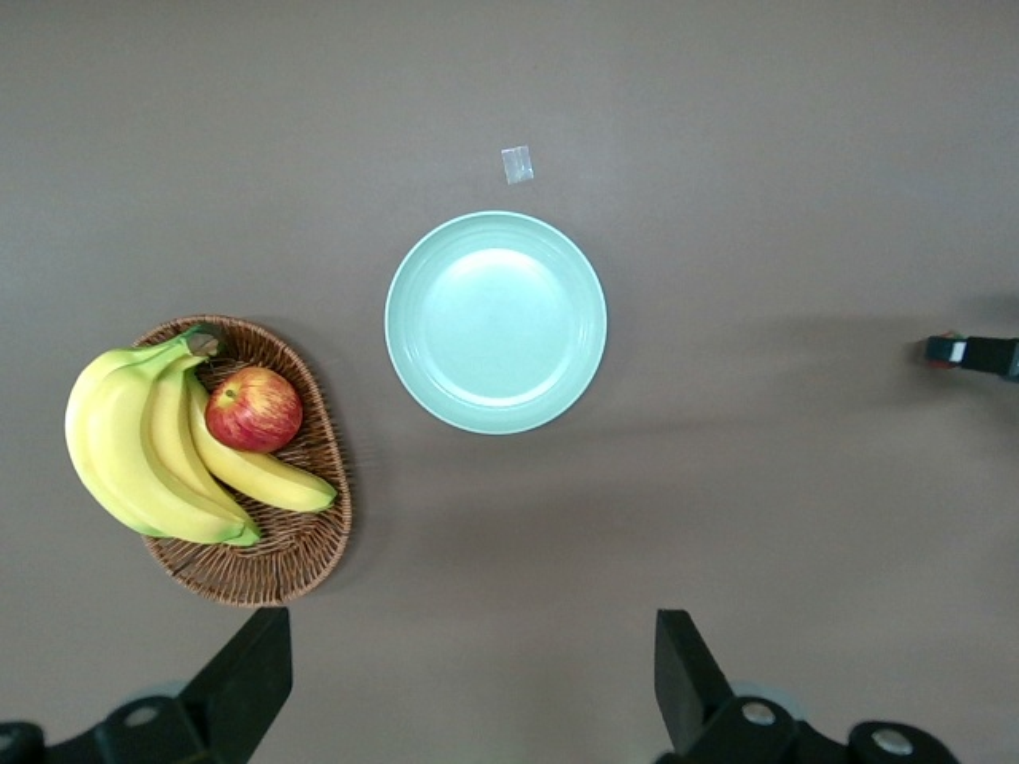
(1) From a fixed spot the same distance from both, which of the red-yellow apple or the pale mint-green plate at (497, 322) would need less zoom to fill the frame?
Solution: the pale mint-green plate
(2) Which image direction, right or left, takes a centred tool away from the red-yellow apple?
Solution: right
(3) Is this statement true or false: the red-yellow apple is smaller than the pale mint-green plate at (497, 322) in real life?
Solution: true
